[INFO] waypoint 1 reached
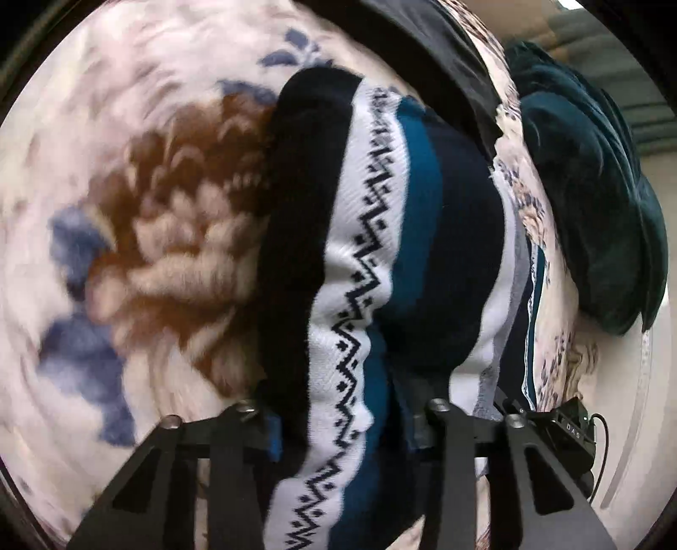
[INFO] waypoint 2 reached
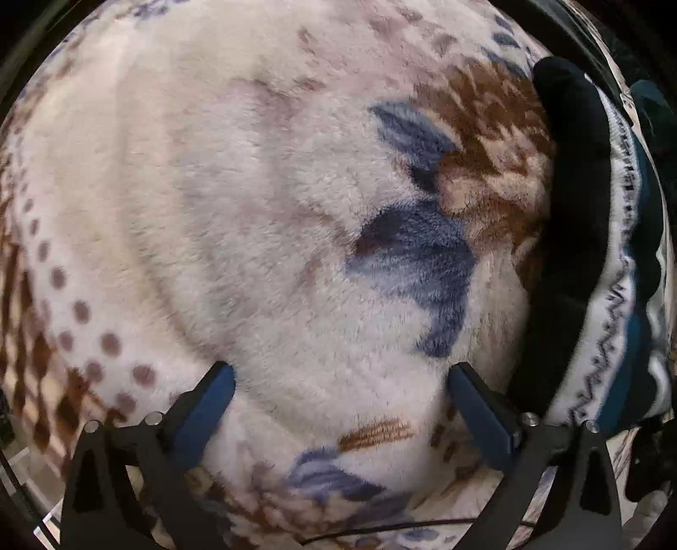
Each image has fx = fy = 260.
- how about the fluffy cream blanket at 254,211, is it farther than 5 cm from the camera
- Yes
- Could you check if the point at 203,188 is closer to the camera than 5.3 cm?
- No
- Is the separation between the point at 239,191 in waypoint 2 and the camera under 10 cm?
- Yes
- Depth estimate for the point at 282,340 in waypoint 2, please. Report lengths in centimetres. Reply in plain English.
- The camera is 8.9 cm from the point at 282,340 in waypoint 2.
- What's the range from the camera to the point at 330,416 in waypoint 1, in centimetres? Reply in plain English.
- Roughly 7.8 cm from the viewpoint.
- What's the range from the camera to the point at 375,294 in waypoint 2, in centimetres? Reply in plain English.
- It's roughly 9.2 cm from the lens.
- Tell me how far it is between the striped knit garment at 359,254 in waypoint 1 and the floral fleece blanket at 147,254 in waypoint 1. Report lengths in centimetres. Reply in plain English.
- That's roughly 9.0 cm.
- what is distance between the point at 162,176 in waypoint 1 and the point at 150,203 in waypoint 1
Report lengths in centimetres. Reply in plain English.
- Best guess: 1.5 cm.
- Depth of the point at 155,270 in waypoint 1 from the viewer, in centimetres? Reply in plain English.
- Maybe 9.1 cm.
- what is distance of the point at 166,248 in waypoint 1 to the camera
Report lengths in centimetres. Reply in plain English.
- Looks like 9.4 cm.
